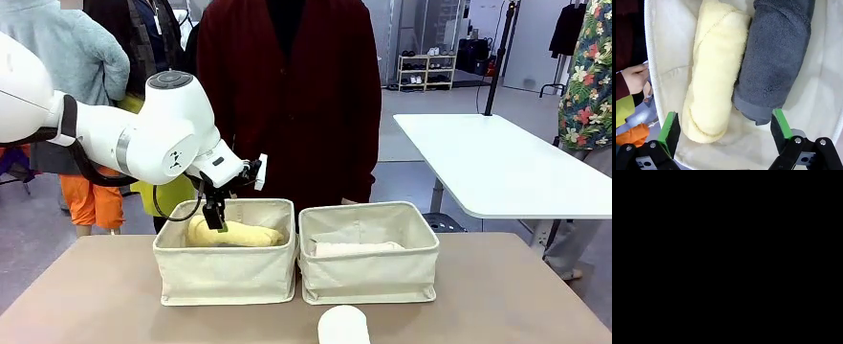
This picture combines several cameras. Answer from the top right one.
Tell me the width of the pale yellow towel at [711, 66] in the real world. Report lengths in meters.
It measures about 0.066 m.
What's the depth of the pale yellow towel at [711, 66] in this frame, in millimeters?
The pale yellow towel at [711, 66] sits about 224 mm away.
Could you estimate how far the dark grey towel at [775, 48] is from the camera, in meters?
I'd estimate 0.184 m.
